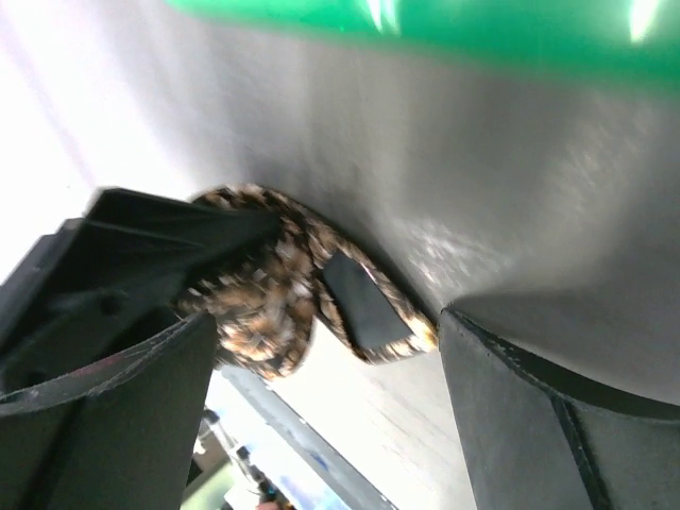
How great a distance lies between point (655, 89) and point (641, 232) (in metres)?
0.03

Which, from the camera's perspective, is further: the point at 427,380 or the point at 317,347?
the point at 317,347

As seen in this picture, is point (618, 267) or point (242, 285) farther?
point (242, 285)

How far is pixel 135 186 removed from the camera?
37.5 centimetres

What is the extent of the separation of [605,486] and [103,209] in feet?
0.63

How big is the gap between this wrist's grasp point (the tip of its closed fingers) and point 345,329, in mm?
45

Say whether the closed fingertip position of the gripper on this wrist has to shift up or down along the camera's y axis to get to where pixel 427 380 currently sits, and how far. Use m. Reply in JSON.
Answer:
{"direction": "down", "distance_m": 0.033}

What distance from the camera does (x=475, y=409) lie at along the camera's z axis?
0.11 meters

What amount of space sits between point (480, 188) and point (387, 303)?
0.07m

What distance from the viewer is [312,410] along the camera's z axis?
1.170 ft

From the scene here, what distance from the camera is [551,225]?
98 millimetres

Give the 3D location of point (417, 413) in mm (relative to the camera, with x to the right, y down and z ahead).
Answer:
(39, 78, 207)

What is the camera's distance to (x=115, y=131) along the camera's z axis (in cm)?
32.4

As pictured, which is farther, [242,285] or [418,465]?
[418,465]

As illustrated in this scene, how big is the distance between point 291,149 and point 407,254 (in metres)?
0.06

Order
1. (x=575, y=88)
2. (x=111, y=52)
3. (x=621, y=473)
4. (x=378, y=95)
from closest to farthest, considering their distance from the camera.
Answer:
(x=621, y=473) → (x=575, y=88) → (x=378, y=95) → (x=111, y=52)

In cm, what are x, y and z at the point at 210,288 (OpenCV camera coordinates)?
(-5.2, 1.2, 16.7)

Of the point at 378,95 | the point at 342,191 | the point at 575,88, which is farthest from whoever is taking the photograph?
the point at 342,191

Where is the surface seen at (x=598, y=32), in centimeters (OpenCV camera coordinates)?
(4.5, -3.9, 7.1)

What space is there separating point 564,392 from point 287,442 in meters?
0.47

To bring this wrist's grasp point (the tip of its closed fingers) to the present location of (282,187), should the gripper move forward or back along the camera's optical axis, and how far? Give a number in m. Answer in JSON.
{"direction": "forward", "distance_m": 0.033}

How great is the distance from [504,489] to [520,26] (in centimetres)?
9.7

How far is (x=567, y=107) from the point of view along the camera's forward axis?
0.08 meters

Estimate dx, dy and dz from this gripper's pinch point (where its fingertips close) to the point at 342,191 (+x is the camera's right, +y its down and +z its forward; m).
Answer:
(0.005, -0.044, 0.002)

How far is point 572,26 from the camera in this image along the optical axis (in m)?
0.07

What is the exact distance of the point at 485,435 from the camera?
103mm

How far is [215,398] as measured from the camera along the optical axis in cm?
77.3
